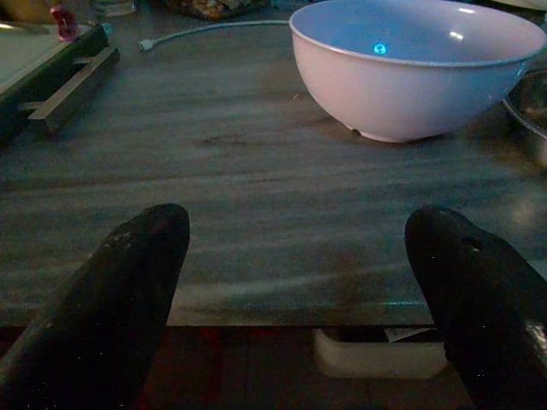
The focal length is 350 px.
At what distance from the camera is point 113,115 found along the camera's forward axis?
9.14 inches

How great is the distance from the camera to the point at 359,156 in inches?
7.81

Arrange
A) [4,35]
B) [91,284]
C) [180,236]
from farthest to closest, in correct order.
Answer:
1. [4,35]
2. [180,236]
3. [91,284]

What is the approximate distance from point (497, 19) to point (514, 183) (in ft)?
0.364

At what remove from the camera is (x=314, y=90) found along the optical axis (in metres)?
0.209

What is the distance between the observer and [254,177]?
0.599 feet

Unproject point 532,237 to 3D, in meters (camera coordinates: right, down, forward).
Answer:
(0.115, 0.014, 0.154)

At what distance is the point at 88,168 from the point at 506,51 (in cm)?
24.8

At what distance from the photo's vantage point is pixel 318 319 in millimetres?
131

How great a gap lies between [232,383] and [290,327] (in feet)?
2.474

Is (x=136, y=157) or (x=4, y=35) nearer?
(x=136, y=157)

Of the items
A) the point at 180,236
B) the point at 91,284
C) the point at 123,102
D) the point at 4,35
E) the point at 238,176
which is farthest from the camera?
the point at 4,35

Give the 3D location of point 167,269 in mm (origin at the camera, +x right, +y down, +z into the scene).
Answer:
(-26, 15, 82)

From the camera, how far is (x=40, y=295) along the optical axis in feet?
0.434

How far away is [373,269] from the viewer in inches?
5.51

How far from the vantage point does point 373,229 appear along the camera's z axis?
0.513ft

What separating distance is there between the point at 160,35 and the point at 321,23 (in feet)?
0.747

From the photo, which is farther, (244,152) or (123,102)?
(123,102)

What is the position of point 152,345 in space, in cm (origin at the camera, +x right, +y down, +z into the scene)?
(-2.6, 2.9, 7.3)

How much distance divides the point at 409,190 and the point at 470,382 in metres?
0.120

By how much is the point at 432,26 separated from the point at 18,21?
41.4 cm

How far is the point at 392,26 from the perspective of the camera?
0.251 metres

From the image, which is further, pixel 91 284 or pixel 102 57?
pixel 102 57
